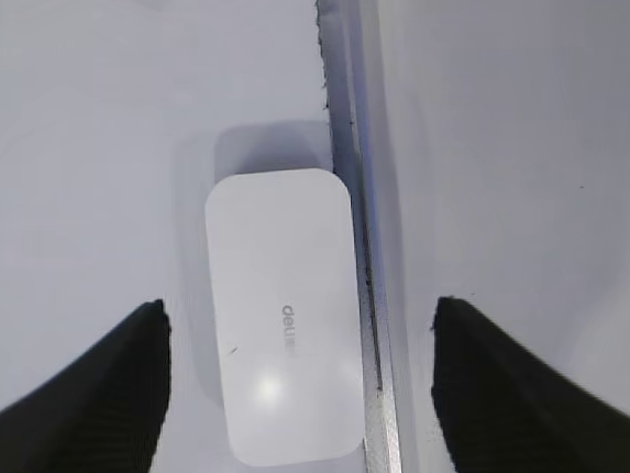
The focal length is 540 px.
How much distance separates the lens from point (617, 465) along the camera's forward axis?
6.4 centimetres

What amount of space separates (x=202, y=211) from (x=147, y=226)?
0.026 metres

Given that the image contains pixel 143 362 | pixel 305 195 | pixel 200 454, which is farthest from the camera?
pixel 200 454

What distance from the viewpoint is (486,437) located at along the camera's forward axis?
0.310ft

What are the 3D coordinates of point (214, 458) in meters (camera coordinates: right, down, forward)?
(-0.051, 0.112, 0.278)

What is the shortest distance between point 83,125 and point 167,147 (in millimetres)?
38

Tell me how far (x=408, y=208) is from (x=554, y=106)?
3.36 inches

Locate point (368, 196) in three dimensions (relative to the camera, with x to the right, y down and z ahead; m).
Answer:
(0.026, -0.019, 0.260)

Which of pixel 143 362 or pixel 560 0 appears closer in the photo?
pixel 143 362

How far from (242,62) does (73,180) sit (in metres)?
0.094

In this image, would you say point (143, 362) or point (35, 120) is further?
point (35, 120)

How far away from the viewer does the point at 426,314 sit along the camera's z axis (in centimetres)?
27.7

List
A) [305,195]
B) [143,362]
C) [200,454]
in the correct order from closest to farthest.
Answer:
[143,362] → [305,195] → [200,454]

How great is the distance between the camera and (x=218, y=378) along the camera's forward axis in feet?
0.881

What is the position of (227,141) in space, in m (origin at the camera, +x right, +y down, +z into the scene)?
(-0.041, -0.044, 0.247)

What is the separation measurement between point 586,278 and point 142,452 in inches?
9.84

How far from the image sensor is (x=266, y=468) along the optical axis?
0.915 feet

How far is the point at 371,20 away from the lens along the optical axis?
0.801ft

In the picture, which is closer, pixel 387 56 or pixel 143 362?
pixel 143 362

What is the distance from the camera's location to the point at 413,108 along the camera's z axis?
0.255 meters

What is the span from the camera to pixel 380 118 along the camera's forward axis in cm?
25.4

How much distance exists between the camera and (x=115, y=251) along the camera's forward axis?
252 millimetres

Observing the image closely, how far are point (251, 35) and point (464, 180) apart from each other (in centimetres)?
12.2
